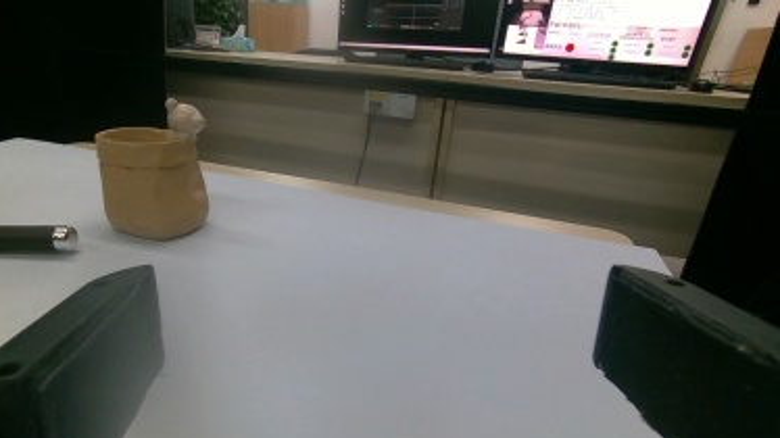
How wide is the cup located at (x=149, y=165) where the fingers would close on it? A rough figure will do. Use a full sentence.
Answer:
In reality, the cup located at (x=149, y=165) is 8 centimetres wide.
